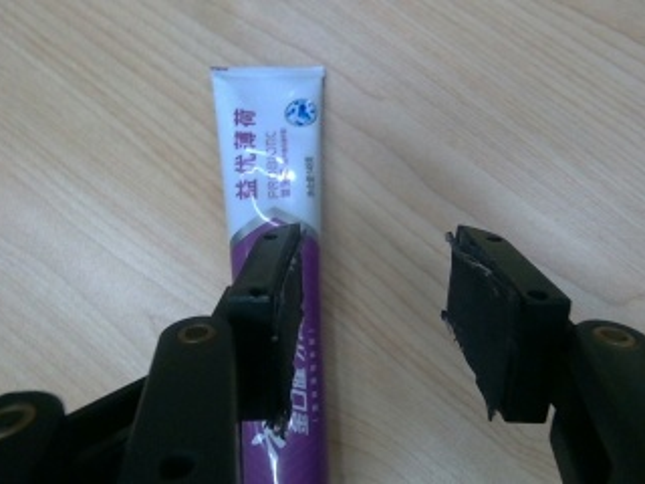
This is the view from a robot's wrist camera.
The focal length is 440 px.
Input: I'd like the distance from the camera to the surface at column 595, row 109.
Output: 18.0cm from the camera.
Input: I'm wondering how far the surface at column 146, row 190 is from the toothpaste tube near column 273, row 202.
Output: 5.9cm
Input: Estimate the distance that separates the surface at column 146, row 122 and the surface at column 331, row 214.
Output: Looks like 8.8cm.
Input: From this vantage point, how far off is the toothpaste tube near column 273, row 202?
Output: Close to 16.2cm.
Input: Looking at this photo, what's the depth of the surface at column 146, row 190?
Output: Around 18.3cm.
